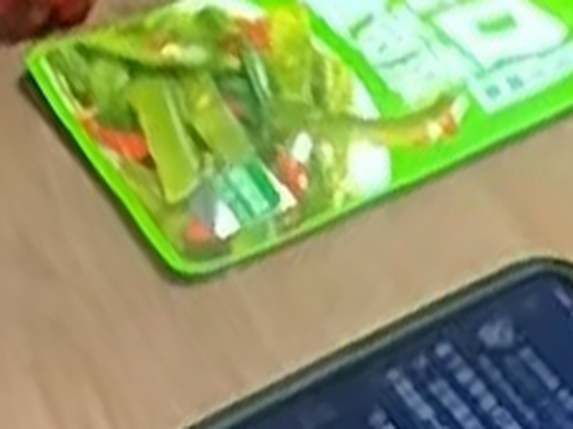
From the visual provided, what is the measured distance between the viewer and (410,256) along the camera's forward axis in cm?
43.1

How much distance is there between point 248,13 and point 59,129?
2.64 inches

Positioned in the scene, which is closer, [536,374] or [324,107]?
[536,374]

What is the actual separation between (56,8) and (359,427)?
0.188 meters

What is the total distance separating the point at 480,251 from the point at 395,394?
0.067m

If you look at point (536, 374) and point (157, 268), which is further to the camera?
point (157, 268)

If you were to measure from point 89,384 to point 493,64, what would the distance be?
142mm

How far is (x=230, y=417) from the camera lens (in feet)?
1.231

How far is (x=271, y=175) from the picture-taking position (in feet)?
1.485

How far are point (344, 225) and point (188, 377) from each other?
0.189 feet

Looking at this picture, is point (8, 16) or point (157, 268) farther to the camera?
point (8, 16)

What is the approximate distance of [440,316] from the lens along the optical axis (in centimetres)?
39.1

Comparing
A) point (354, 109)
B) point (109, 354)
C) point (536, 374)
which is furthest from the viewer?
point (354, 109)

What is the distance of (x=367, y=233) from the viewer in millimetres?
438

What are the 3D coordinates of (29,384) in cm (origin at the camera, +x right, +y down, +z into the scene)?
(-6.0, 4.0, 41.8)

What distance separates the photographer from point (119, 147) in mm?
466

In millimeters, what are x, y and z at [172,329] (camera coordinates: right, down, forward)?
(-27, 28, 425)

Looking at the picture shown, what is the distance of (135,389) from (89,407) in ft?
0.037

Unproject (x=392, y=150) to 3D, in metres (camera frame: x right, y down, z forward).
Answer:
(0.027, -0.016, 0.450)

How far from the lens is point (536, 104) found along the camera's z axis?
468mm

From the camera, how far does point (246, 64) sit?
0.485 metres

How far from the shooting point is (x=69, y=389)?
1.368 feet

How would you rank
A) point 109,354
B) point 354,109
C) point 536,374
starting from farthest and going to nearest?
1. point 354,109
2. point 109,354
3. point 536,374
